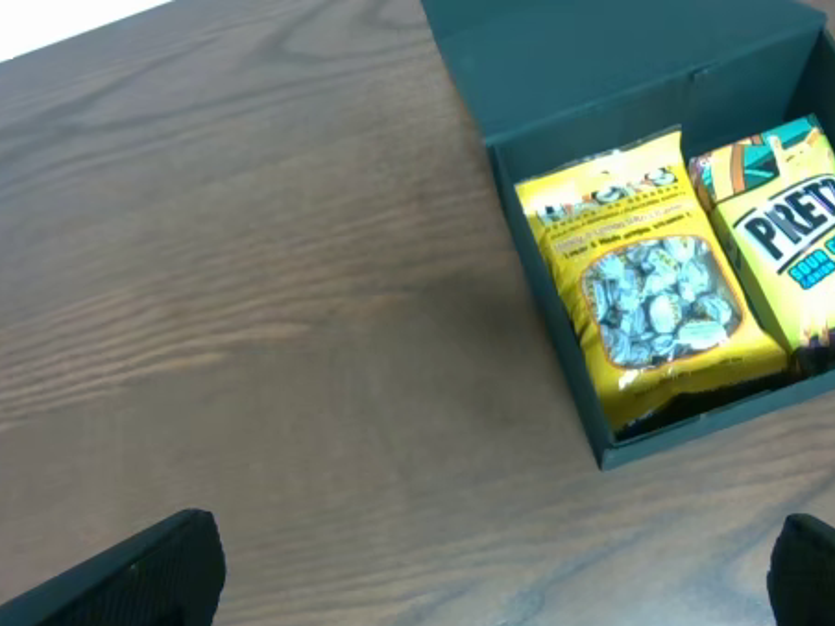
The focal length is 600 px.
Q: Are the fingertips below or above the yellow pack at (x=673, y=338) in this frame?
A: Below
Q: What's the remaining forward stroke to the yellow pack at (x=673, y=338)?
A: Around 22.9 cm
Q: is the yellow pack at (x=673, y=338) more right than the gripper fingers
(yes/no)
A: Yes
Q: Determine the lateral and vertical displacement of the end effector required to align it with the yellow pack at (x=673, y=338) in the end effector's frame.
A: 10.2 cm right, 7.8 cm down
